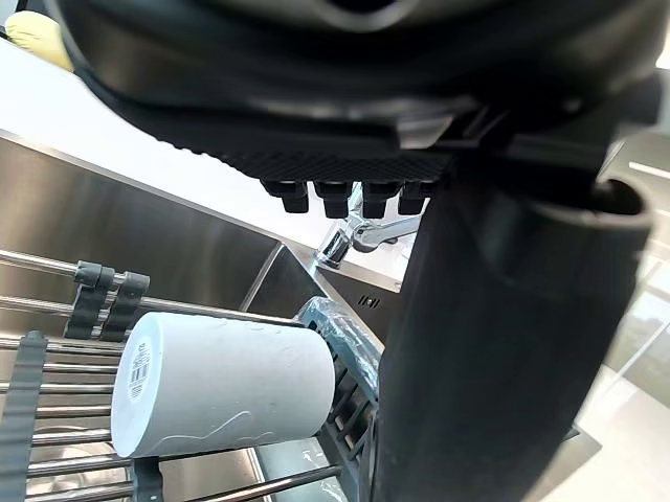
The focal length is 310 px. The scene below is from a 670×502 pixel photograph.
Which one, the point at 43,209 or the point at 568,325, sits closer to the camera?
the point at 568,325

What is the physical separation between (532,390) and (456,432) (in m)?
0.015

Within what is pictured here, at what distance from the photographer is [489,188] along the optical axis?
0.045 m

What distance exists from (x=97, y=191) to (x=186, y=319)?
0.203 metres

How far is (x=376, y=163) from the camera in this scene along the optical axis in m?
0.063

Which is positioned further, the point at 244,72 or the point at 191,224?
the point at 191,224

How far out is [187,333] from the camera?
17.2cm

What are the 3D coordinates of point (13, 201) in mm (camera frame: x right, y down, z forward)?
(-284, -55, 253)

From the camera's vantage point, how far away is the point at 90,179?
0.918ft

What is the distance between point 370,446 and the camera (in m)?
0.085

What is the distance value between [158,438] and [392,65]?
181 mm

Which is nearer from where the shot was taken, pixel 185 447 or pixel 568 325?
pixel 568 325

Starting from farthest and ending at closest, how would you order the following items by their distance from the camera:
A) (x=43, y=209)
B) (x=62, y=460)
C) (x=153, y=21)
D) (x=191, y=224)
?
(x=191, y=224)
(x=43, y=209)
(x=62, y=460)
(x=153, y=21)

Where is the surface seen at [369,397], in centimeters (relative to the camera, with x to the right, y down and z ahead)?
(1.3, 9.6, 22.9)

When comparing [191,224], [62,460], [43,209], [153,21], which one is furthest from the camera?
[191,224]

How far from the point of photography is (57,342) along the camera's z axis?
0.189 m

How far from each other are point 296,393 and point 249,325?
0.174 ft

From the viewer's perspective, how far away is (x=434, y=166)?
61 millimetres

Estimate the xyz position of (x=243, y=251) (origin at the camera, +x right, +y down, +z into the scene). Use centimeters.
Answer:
(-13.9, -2.0, 39.8)

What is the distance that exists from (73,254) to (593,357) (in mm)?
385

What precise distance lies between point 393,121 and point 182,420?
172mm

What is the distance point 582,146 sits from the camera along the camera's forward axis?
46 millimetres

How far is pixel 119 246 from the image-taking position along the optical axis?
310 mm
